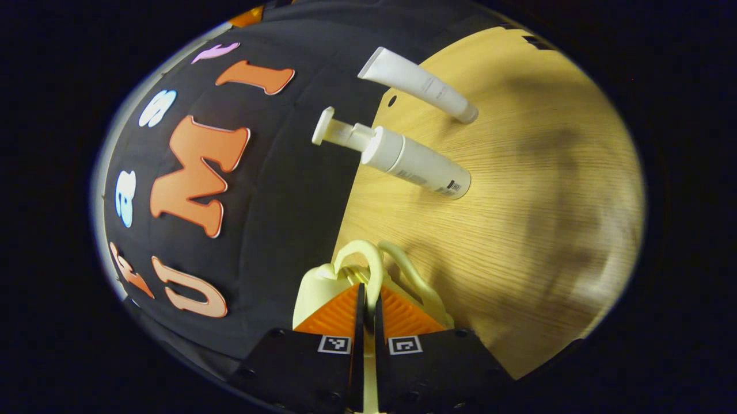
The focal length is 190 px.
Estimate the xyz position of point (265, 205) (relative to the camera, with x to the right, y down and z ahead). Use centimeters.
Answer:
(-35.3, -1.8, 56.1)

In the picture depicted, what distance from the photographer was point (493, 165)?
0.671ft

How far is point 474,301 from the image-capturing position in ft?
0.575

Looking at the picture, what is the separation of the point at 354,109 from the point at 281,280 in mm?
842

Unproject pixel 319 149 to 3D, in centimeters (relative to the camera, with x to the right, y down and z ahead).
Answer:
(-17.8, -25.4, 62.6)

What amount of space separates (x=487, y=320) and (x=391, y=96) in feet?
2.750

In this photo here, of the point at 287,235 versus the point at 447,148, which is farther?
the point at 287,235

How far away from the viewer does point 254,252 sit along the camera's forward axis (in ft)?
1.809

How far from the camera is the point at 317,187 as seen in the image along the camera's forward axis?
0.646m

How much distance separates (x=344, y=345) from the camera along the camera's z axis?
0.061m

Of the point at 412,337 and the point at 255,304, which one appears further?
the point at 255,304

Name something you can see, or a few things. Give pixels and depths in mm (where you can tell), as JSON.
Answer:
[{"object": "white squeeze tube", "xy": [418, 85], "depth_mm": 187}, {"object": "white pump bottle", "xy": [403, 164], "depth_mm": 185}, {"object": "small cream hard-shell suitcase", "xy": [322, 284]}, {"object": "pale wooden table", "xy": [547, 230]}]

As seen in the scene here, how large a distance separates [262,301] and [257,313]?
0.291 feet

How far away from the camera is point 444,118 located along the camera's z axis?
317mm

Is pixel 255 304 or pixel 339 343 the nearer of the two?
pixel 339 343

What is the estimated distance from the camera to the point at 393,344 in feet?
0.208

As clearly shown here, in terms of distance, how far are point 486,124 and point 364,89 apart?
0.677m

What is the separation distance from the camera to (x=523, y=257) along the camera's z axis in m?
0.140
